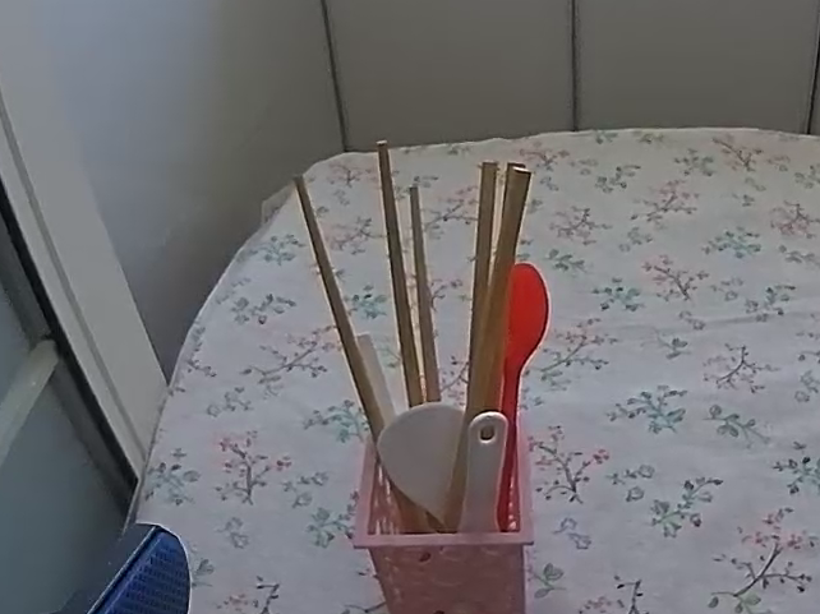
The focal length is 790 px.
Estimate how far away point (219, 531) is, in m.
0.445
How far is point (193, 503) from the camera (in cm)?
45.7
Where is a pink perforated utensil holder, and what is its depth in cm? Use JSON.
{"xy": [438, 584], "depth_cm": 35.3}
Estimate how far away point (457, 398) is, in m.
0.538
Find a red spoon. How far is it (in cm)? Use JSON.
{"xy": [524, 284], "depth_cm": 37.0}
